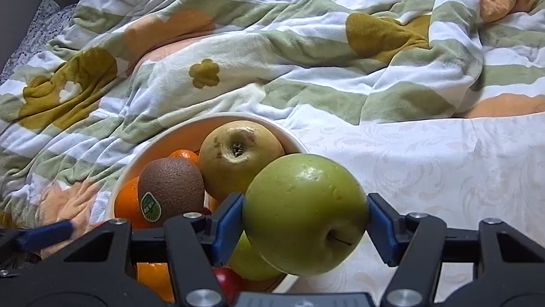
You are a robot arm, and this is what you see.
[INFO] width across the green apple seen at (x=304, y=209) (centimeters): 4.6
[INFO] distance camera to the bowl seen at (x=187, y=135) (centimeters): 31.8
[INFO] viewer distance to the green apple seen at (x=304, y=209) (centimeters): 11.4
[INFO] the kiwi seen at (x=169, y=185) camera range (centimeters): 22.5
